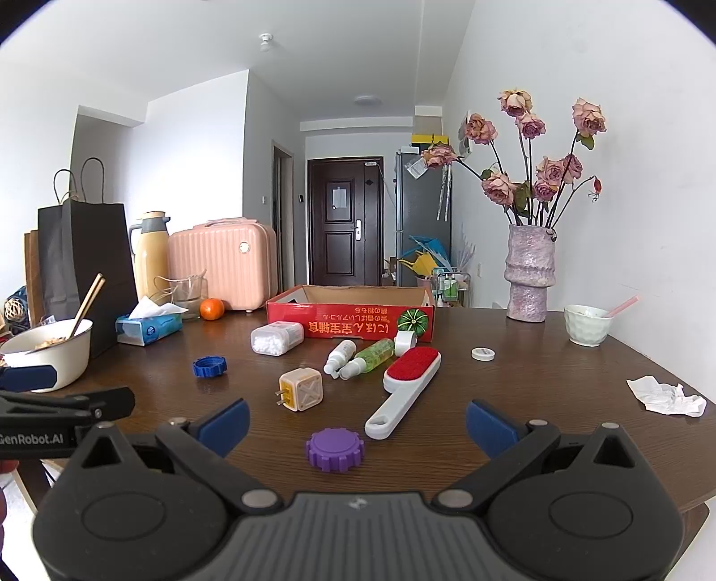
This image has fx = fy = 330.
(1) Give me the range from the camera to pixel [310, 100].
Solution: 137.4 inches.
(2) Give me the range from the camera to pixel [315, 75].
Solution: 109.4 inches.
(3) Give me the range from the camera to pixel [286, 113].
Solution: 145.1 inches.
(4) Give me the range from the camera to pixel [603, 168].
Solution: 24.4 inches.
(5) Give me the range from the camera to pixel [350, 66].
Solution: 102.1 inches.
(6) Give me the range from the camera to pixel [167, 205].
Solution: 113.5 inches.
